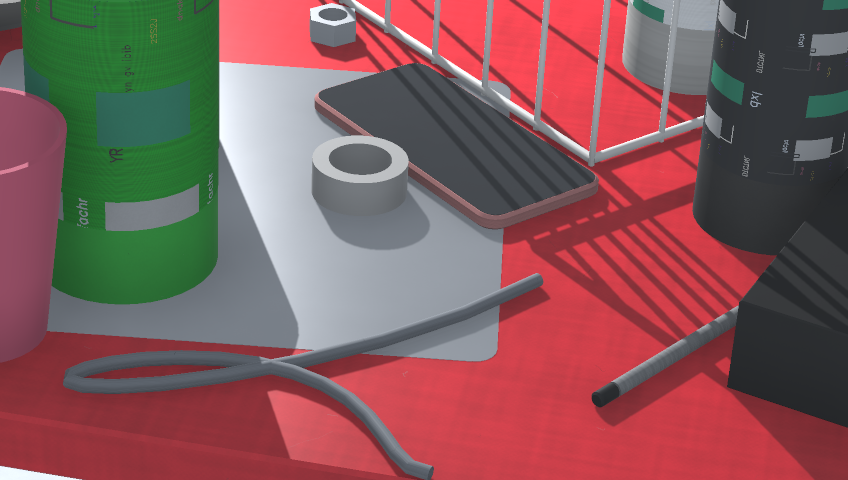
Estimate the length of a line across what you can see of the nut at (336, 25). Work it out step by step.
True size ≈ 2.6 cm
Edge pixels: (310, 25), (355, 25)
Apparent size = 355 - 310 = 45 px
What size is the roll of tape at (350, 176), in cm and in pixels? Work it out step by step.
True size ≈ 4.7 cm
Edge pixels: (312, 176), (407, 176)
Apparent size = 407 - 312 = 95 px
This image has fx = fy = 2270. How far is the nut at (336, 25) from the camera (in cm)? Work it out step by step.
Distance = focal length * true size / apparent size = 2270 * 2.6 / 45 = 131.2 cm
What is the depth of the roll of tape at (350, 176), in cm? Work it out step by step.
Distance = focal length * true size / apparent size = 2270 * 4.7 / 95 = 112.3 cm
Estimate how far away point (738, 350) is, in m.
1.006
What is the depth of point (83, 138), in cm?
100.8
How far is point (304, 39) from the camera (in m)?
1.294
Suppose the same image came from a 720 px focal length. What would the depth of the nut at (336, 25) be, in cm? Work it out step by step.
Distance = focal length * true size / apparent size = 720 * 2.6 / 45 = 41.6 cm
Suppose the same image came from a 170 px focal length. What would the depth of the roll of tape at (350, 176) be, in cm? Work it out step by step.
Distance = focal length * true size / apparent size = 170 * 4.7 / 95 = 8.4 cm
